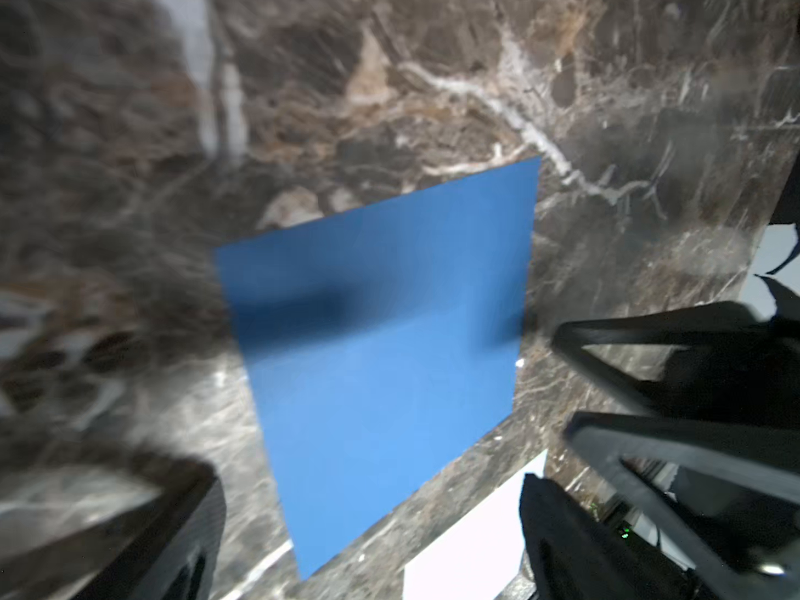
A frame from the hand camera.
In gripper coordinates, the offset from the fingertips to the blue paper at <383, 354> is 4 mm to the right, 16 mm up and 35 mm forward.
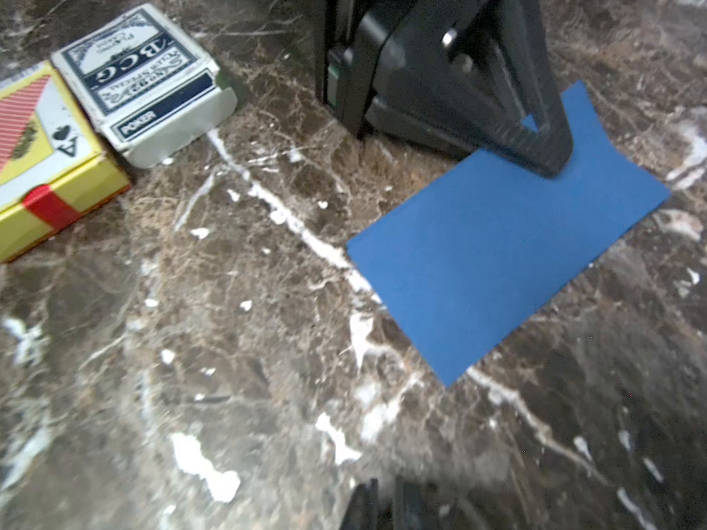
In gripper coordinates, the offset from the fingertips to the blue paper at <507, 249> is 47 mm to the right, 44 mm up and 64 mm forward.
